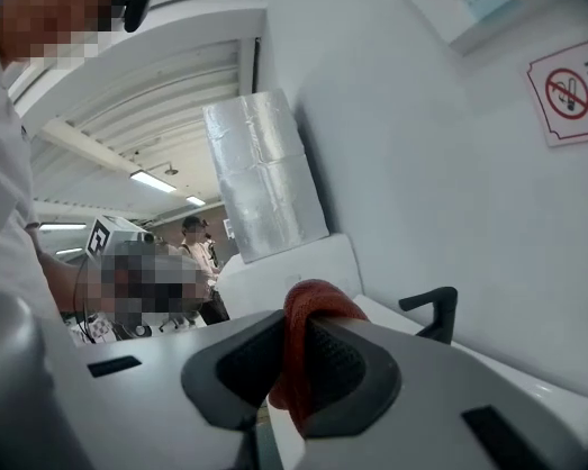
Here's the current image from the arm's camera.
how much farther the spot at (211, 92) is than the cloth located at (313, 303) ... 50.4 inches
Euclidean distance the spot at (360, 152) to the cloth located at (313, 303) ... 19.2 inches
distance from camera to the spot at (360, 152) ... 17.7 inches
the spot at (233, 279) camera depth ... 21.3 inches
